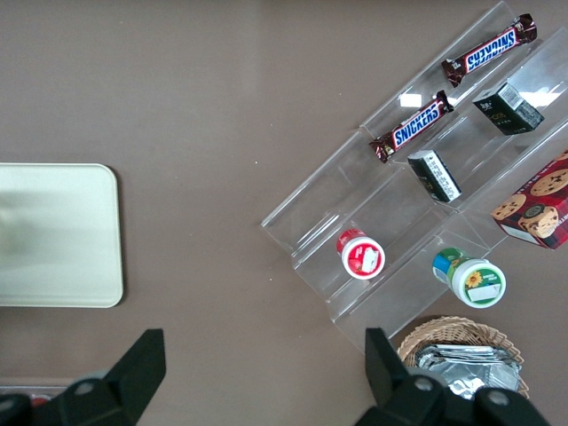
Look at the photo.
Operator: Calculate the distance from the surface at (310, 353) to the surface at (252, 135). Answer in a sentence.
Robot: It's about 15.8 inches.
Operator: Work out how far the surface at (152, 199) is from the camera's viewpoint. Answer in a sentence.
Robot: I'd say 23.8 inches.
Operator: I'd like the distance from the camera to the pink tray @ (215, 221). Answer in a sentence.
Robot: I don't see any pink tray in this image.
